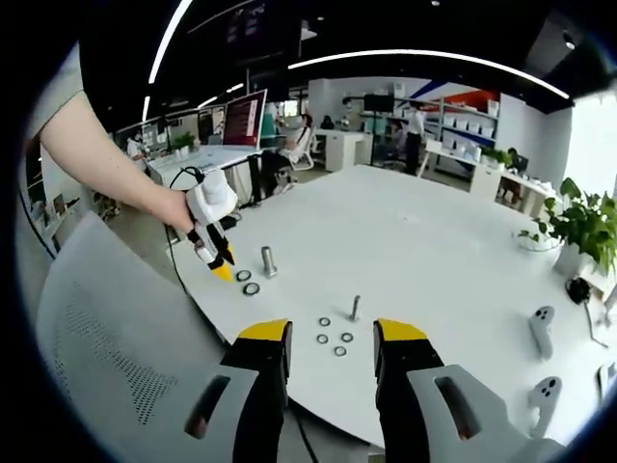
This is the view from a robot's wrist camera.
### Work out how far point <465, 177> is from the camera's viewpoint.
403.9 centimeters.

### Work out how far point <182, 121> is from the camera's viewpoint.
395.2 centimeters.

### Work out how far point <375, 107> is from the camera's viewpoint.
394.8 centimeters.

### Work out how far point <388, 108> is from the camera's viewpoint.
377.3 centimeters.

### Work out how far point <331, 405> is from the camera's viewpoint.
19.1 centimeters.

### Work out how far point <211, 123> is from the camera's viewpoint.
434.0 centimeters.

